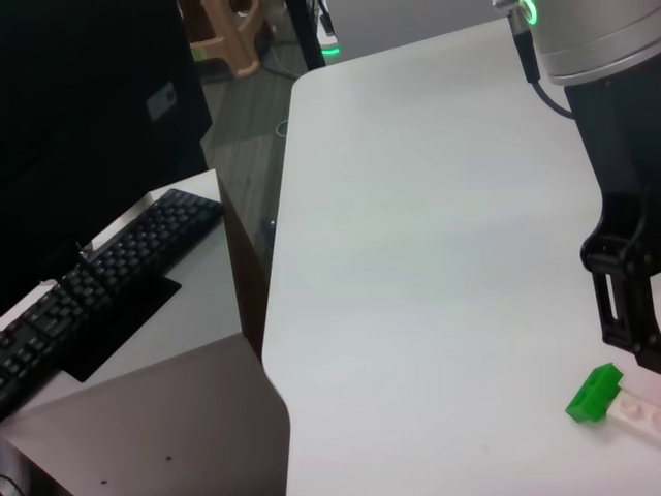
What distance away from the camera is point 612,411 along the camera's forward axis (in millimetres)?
317

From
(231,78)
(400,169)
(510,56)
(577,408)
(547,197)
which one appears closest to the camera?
(577,408)

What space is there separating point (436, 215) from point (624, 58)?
26.7 centimetres

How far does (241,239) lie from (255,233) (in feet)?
2.367

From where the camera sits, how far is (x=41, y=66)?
62.2cm

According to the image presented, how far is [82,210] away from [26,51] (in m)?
0.194

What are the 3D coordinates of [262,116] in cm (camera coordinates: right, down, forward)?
(-24.9, -45.8, 211.5)

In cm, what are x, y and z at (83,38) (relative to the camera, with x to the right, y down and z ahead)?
(-25.9, -21.8, 64.7)

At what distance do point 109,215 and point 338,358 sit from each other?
478mm

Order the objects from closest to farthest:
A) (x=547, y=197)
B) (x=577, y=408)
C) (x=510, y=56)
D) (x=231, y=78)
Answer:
(x=577, y=408) < (x=547, y=197) < (x=510, y=56) < (x=231, y=78)

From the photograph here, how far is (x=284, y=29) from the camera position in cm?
249.2

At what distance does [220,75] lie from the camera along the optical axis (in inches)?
94.82

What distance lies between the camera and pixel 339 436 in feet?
1.183

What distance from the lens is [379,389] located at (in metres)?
0.375

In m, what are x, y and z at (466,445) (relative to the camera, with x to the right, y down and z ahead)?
(0.069, 0.103, 0.335)

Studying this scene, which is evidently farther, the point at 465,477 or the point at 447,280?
the point at 447,280

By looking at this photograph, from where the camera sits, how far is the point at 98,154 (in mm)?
721

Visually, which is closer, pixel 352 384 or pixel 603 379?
pixel 603 379

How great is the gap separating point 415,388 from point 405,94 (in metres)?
0.319

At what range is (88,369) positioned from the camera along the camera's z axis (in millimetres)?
738

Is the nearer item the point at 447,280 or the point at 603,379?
the point at 603,379

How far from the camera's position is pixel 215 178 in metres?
0.948

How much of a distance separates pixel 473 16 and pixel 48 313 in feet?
2.059
